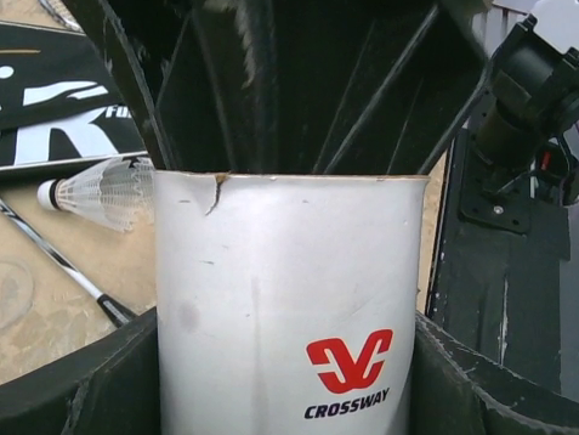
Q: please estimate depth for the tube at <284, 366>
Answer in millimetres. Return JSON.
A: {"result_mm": 90}
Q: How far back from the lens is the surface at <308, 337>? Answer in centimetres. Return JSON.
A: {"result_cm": 8.9}
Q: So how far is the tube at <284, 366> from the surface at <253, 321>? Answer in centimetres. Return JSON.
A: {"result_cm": 1.1}
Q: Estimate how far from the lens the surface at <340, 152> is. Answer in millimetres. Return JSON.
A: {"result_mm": 93}
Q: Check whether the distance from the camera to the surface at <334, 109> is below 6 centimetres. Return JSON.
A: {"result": false}
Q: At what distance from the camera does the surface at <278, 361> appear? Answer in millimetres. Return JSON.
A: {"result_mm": 90}
